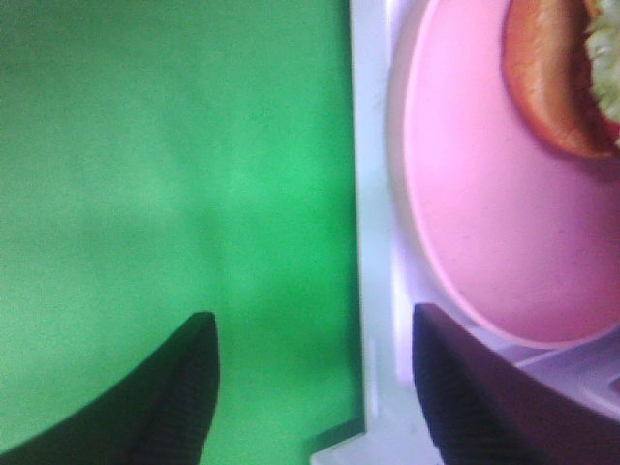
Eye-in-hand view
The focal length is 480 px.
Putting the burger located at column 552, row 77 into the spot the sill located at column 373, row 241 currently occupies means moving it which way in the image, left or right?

Left

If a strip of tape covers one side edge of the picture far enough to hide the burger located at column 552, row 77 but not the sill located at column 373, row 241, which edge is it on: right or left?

Right

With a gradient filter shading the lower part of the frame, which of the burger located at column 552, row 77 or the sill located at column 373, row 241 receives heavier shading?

The sill

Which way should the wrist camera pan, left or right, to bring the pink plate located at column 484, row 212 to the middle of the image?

Right

